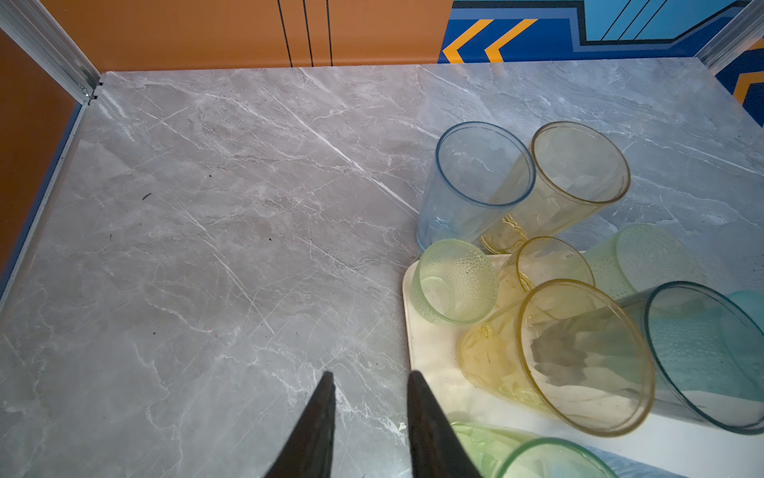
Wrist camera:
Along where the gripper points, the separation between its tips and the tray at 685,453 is 8.2 centimetres.
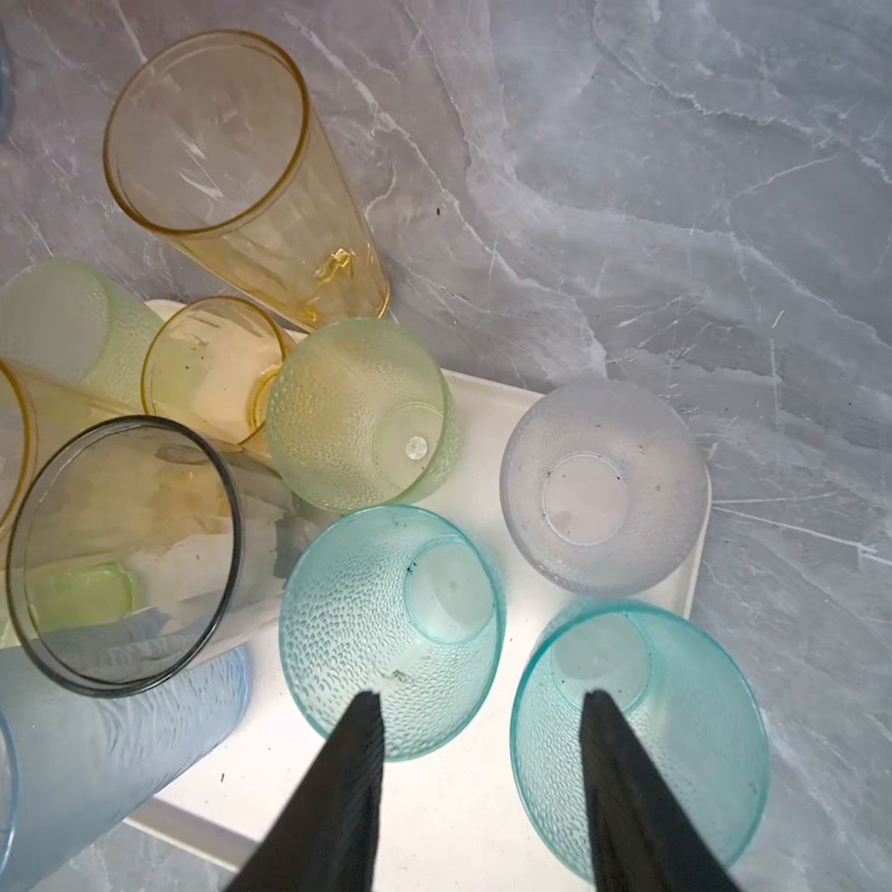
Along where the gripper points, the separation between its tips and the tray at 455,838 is 8.3 centimetres.
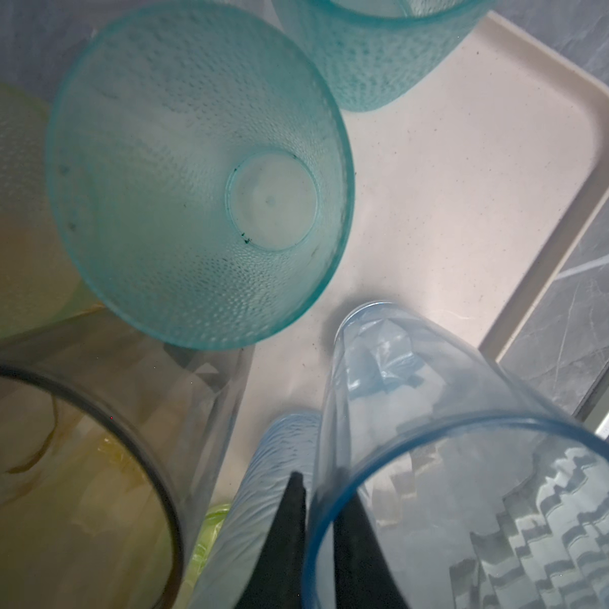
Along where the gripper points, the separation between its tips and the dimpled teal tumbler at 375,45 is 4.3 centimetres.
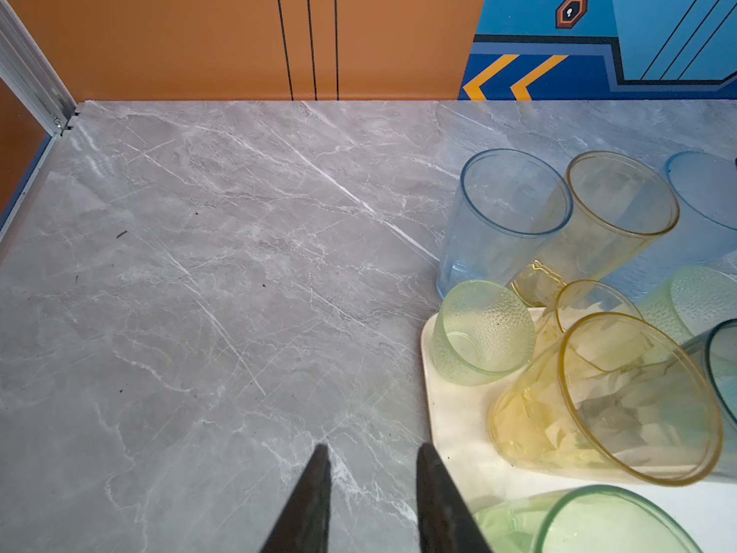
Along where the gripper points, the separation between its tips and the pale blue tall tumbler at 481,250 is 17.3 centimetres.
